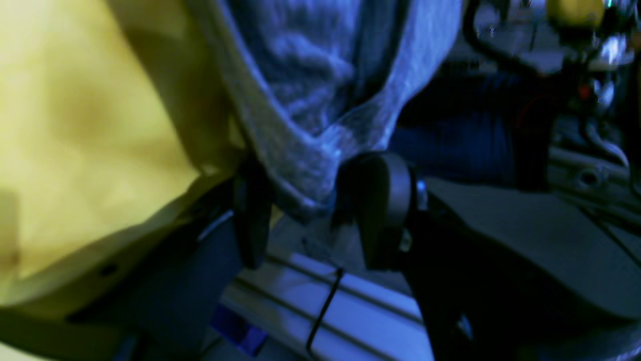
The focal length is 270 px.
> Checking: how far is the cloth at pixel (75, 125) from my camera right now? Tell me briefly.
In this image, the depth of the cloth at pixel (75, 125) is roughly 0.065 m.
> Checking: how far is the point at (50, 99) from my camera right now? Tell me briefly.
In this image, the depth of the point at (50, 99) is roughly 0.059 m.
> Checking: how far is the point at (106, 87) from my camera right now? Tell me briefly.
In this image, the depth of the point at (106, 87) is roughly 0.068 m.
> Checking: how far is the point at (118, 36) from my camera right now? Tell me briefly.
In this image, the depth of the point at (118, 36) is roughly 0.067 m.
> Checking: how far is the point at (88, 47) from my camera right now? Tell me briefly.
In this image, the depth of the point at (88, 47) is roughly 0.063 m.
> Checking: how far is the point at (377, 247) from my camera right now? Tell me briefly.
In this image, the depth of the point at (377, 247) is roughly 0.089 m.
